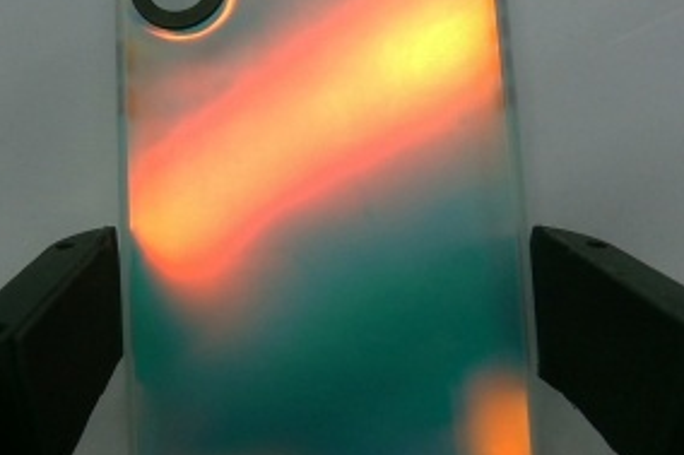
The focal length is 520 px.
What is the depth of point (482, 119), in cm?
9.0
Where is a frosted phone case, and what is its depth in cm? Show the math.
Pixel: (326, 297)
Opposite edges: (132, 223), (520, 214)
Span in pixels = √((520 - 132)² + (223 - 214)²) = 388 px
True span ≈ 6.6 cm
Distance from the camera = focal length × true span / span in pixels = 520 × 6.6 / 388 = 8.8 cm
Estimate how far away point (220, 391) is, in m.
0.089
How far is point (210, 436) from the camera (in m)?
0.089
